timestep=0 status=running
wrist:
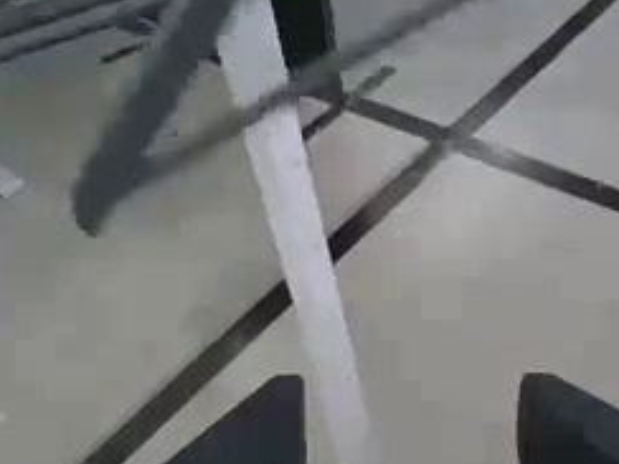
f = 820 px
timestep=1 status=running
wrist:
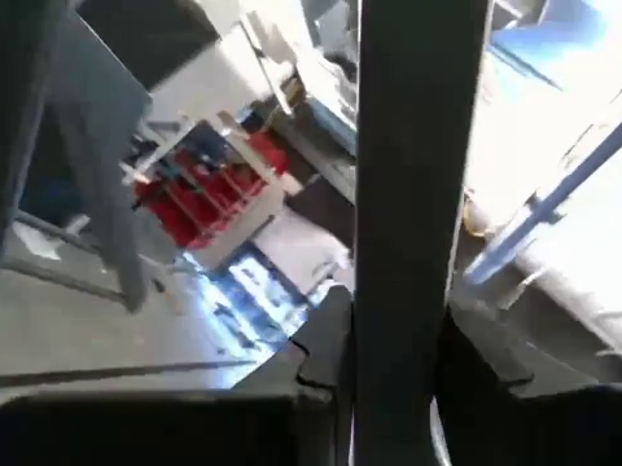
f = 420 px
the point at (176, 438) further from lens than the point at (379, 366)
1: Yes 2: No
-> 2: No
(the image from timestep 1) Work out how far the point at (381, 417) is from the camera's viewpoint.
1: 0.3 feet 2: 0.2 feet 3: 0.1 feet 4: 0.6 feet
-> 1: 0.3 feet
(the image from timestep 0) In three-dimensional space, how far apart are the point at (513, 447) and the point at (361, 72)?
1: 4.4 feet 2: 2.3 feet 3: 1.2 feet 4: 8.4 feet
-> 1: 4.4 feet
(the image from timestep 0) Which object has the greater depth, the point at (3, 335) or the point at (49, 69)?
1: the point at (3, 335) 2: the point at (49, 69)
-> 2: the point at (49, 69)
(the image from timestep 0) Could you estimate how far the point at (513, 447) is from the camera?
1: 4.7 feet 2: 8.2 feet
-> 1: 4.7 feet
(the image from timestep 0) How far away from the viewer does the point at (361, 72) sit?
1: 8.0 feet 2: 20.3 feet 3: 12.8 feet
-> 1: 8.0 feet
